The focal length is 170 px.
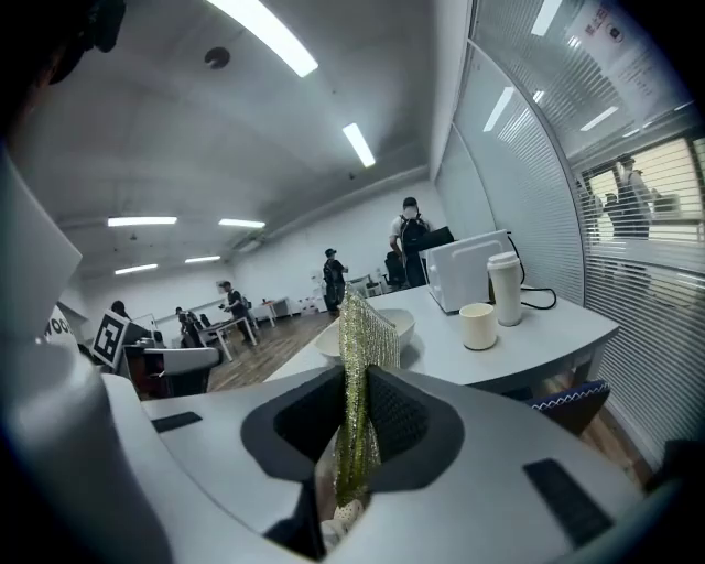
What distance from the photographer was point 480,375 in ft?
0.88

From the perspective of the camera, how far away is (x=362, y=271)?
4.44 meters

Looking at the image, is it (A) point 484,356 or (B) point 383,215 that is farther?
(B) point 383,215

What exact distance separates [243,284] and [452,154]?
23.684 ft

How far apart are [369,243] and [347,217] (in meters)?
0.98

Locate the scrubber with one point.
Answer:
(359, 342)

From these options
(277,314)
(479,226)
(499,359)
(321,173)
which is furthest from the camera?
(277,314)

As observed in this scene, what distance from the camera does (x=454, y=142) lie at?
5.489 ft

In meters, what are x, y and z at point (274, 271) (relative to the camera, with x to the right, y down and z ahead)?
(-2.807, -0.367, 5.249)

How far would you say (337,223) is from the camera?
14.793ft

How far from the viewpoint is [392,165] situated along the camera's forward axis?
3.57 metres

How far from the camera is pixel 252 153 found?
2.35 m

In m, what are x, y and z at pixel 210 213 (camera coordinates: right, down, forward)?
(-3.720, -1.751, 3.219)

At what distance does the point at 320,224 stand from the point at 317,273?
1460mm

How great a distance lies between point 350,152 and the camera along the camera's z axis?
10.929ft

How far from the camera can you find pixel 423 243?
1540mm

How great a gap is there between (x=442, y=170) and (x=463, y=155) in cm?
113.1

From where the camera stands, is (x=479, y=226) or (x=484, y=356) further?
(x=479, y=226)
